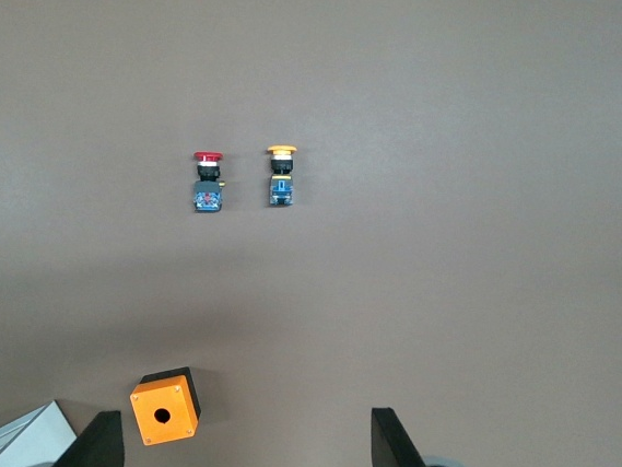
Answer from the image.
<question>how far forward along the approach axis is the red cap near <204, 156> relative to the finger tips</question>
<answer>0.408 m.</answer>
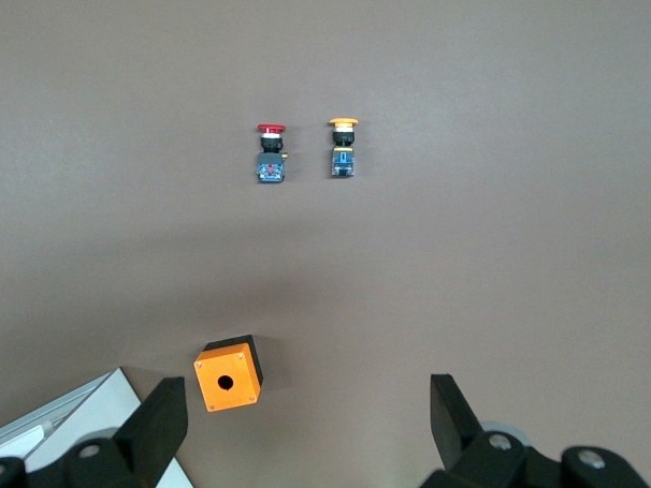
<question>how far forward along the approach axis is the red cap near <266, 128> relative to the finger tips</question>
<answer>0.409 m.</answer>
